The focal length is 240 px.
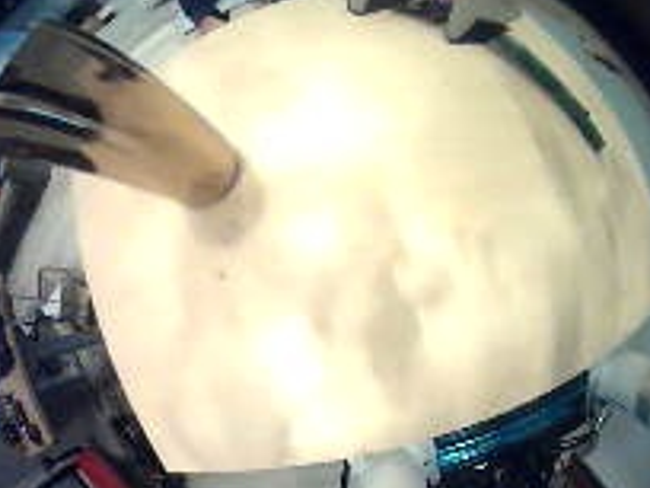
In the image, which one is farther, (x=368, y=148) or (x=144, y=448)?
(x=144, y=448)

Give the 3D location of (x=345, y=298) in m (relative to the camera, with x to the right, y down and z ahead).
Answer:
(0.025, 0.060, 0.271)

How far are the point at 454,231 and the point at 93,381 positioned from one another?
2.170 metres

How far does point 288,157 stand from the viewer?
30.6 centimetres

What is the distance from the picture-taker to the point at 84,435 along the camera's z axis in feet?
2.936

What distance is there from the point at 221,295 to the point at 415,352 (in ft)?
0.828

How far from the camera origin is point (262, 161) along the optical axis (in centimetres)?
30.9

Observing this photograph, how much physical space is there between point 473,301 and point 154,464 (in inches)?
74.66

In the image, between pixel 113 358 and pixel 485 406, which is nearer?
pixel 485 406

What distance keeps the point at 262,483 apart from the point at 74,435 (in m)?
1.880

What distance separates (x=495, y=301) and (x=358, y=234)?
0.181 metres

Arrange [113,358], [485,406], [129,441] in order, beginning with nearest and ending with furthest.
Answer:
[485,406]
[113,358]
[129,441]

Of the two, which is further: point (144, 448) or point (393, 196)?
point (144, 448)

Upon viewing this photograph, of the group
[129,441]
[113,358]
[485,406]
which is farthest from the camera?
[129,441]

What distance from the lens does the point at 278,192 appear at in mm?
300

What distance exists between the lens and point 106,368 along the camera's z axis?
3.400 ft

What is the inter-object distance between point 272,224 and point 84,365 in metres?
2.034

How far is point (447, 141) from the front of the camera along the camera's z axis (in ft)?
0.953

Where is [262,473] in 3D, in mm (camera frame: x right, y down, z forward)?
(-309, 1232, 858)

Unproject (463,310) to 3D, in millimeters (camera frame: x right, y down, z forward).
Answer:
(163, 66, 256)

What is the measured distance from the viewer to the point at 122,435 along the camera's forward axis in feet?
2.807

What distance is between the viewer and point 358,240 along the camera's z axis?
280 mm

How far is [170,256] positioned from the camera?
0.994 ft
